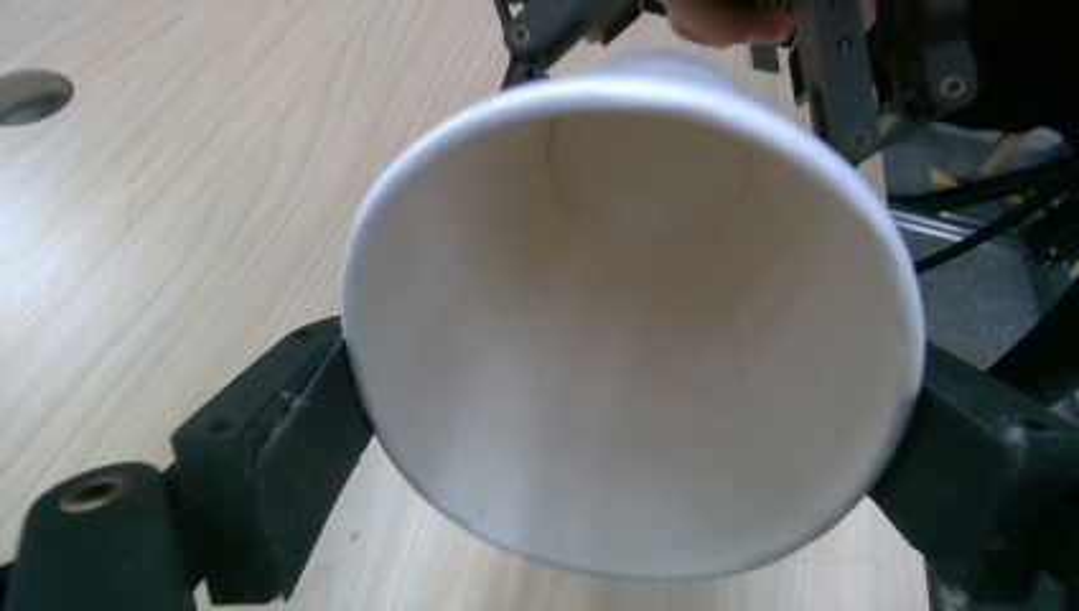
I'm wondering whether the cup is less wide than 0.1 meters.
yes
